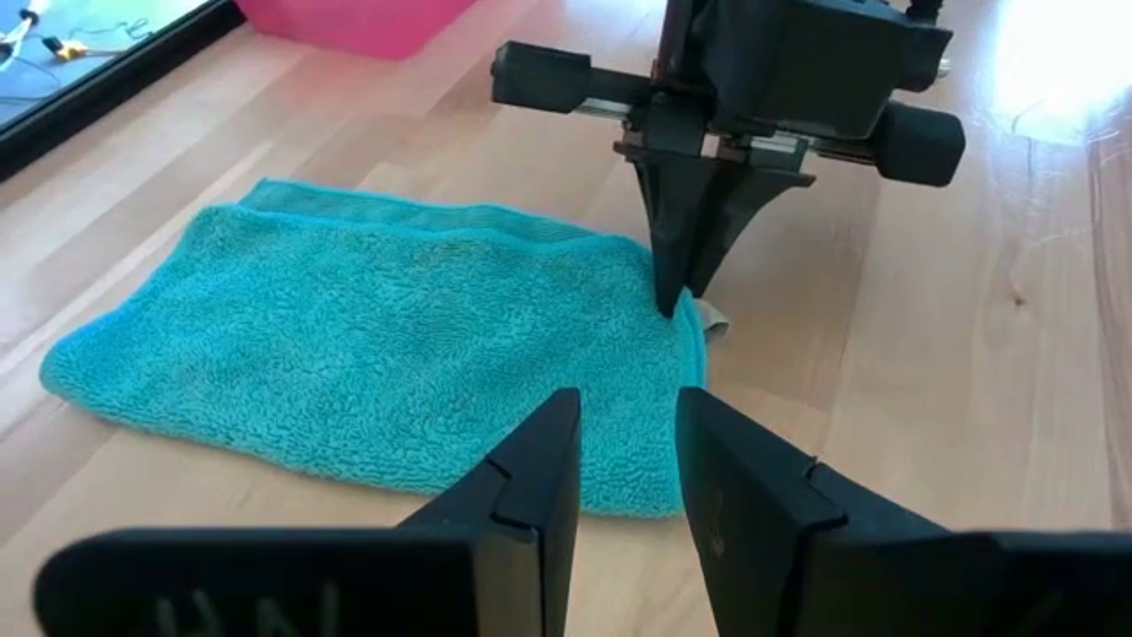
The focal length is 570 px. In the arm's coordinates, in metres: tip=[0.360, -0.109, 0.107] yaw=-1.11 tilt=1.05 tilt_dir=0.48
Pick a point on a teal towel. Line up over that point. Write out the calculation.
Teal towel: pixel (356, 326)
Spot straight below the gripper: (613, 592)
Gap right in the image ≈ -0.116 m
Gap up in the image ≈ 0.119 m
Image right, in the arm's axes = (cos(yaw), sin(yaw)) = (cos(-1.11), sin(-1.11)) = (0.445, -0.896)
Image up, in the arm's axes = (-sin(yaw), cos(yaw)) = (0.896, 0.445)
Move = gap right * image right + gap up * image up = -0.116 * (0.445, -0.896) + 0.119 * (0.896, 0.445) = (0.055, 0.157) m
New position = tip + move = (0.360, -0.109) + (0.055, 0.157) = (0.415, 0.048) m
Length of the move = sqrt(0.055^2 + 0.157^2) = 0.166 m
Lined up to begin with (within 0.02 m)? 0.166 >= 0.02, so no
